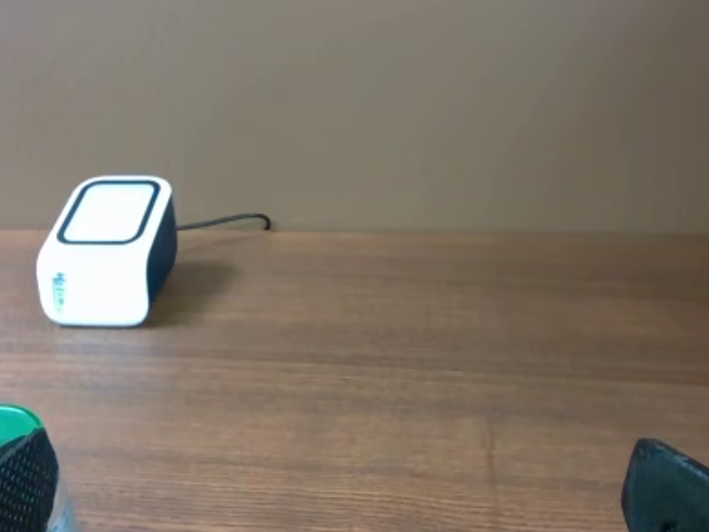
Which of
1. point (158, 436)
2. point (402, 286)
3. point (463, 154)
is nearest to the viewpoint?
point (158, 436)

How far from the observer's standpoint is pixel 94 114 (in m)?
0.595

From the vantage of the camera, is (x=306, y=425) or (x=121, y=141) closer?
(x=306, y=425)

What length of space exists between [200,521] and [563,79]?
0.484 metres

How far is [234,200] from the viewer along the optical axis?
2.079ft

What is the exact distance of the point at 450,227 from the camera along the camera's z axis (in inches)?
25.08

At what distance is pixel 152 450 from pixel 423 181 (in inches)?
14.83

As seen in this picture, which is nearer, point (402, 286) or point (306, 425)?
point (306, 425)

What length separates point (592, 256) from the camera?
58.0 centimetres

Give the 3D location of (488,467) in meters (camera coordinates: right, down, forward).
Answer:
(0.077, 0.115, 0.344)

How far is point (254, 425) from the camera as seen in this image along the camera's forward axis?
1.233ft

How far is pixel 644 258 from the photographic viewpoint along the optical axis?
22.79 inches

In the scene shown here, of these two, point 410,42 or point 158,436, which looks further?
point 410,42

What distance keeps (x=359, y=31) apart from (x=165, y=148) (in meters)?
0.232

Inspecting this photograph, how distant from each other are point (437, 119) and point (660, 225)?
0.263m

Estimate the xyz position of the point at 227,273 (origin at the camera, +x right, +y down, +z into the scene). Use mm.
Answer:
(-120, 7, 561)

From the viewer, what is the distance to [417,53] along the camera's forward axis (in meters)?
0.552

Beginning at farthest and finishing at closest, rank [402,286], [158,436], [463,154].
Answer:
[463,154], [402,286], [158,436]

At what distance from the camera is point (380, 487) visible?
33.2 cm

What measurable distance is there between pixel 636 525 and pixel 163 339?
418 millimetres

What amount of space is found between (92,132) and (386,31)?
0.318 metres

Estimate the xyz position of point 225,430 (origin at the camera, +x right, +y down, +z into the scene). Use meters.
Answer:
(-0.080, 0.102, 0.371)

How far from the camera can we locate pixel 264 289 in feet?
1.742
